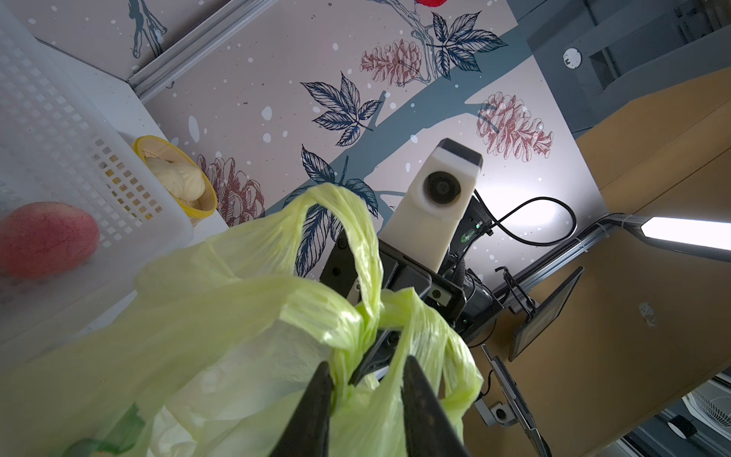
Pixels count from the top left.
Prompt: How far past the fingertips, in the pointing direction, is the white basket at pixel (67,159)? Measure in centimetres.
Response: ~24.0cm

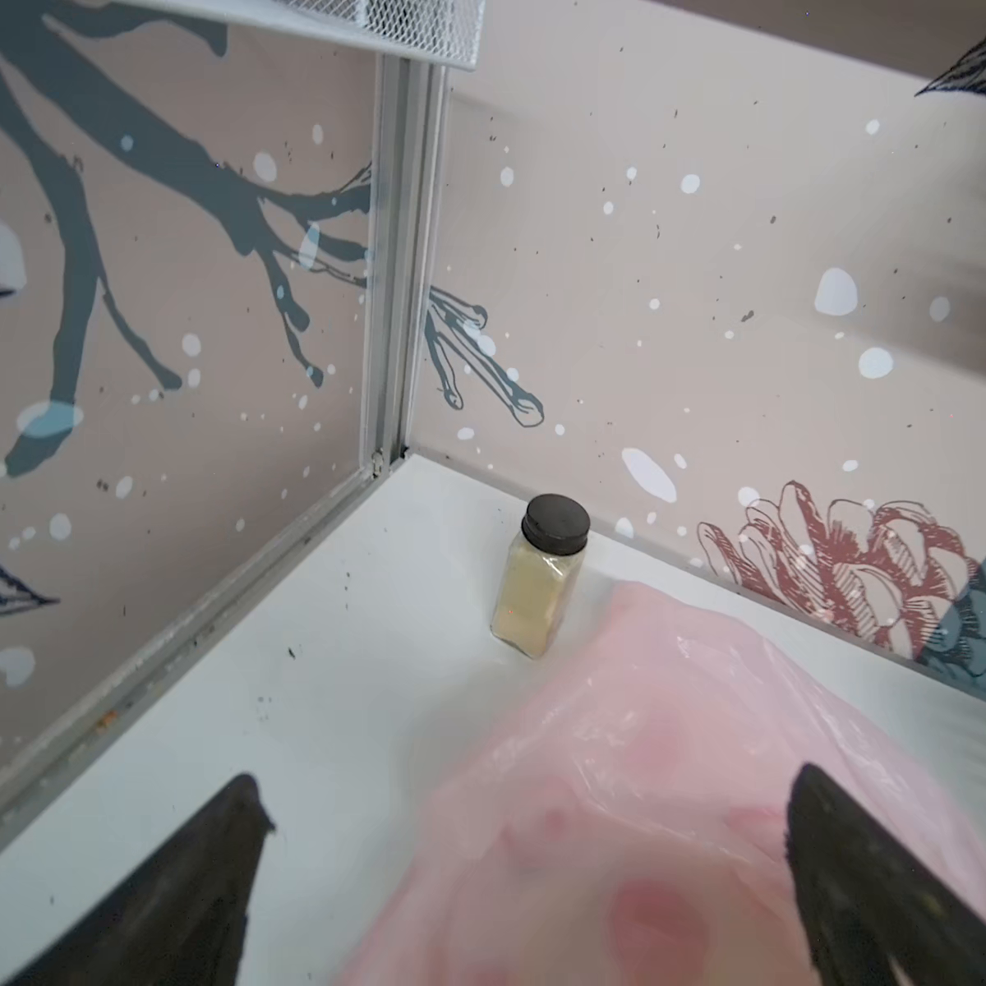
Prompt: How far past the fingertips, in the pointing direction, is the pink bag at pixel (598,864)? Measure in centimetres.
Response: ~11.4cm

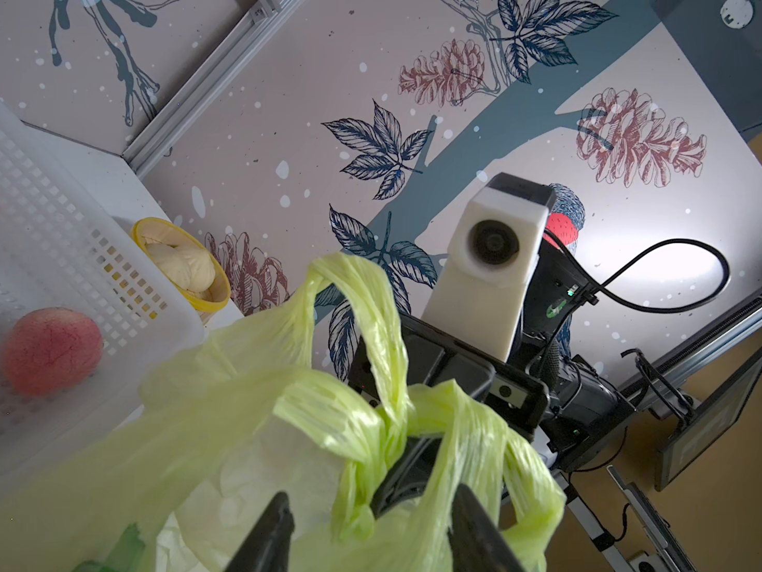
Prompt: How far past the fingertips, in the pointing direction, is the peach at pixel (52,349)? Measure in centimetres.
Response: ~17.6cm

